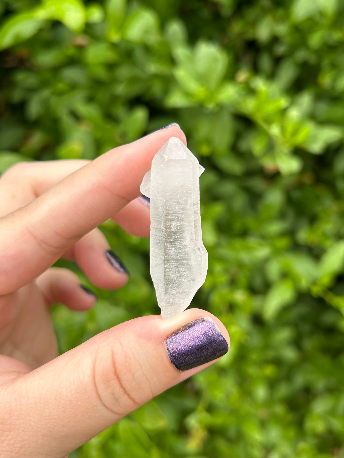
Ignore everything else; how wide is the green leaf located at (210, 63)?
0.024 metres
